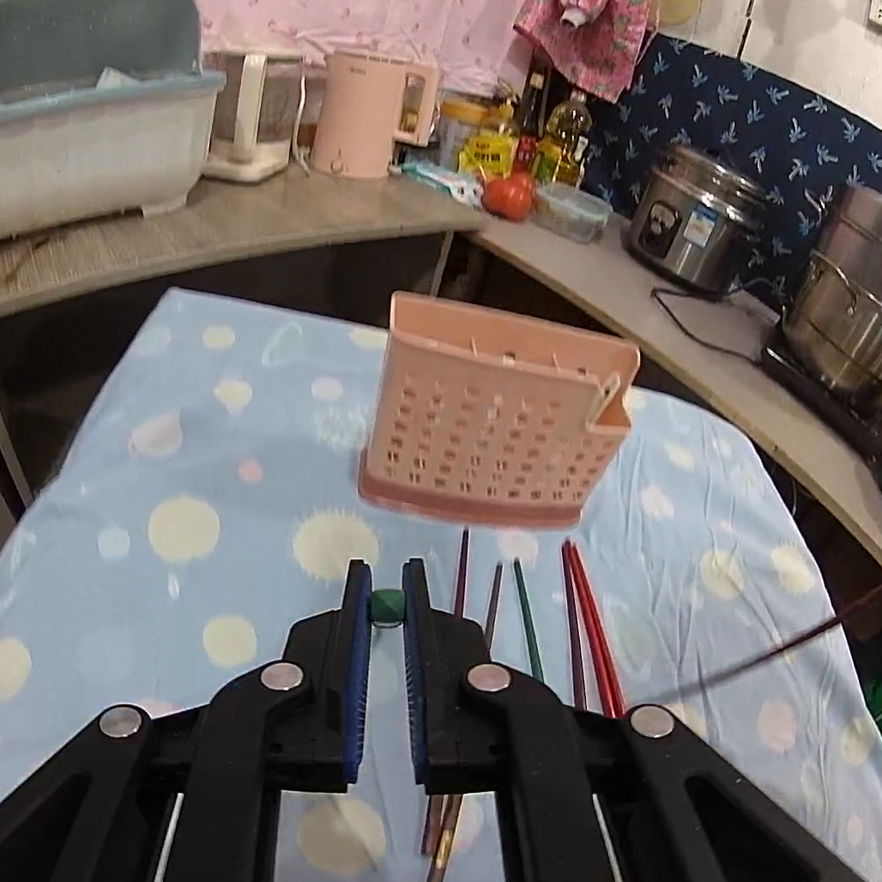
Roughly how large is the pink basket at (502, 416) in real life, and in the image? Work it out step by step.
Actual span ≈ 16.1 cm
Edges: (480, 522), (520, 316)
Apparent span = √((520 - 480)² + (522 - 316)²) = 210 px
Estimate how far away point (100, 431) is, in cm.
39.3
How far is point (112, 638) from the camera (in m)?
0.28
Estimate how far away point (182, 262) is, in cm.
53.5
